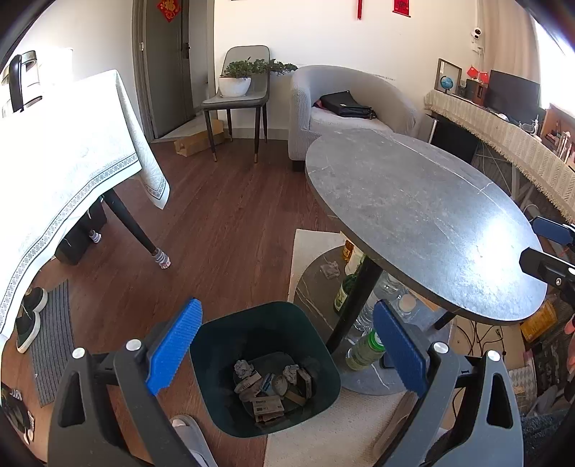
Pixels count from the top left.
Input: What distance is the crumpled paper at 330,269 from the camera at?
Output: 645 mm
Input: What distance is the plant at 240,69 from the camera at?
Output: 1012 mm
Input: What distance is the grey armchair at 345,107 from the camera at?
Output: 1111 mm
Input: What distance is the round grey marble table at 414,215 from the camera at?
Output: 218 mm
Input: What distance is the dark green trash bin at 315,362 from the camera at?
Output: 400 mm
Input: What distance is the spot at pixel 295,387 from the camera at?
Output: 492 mm
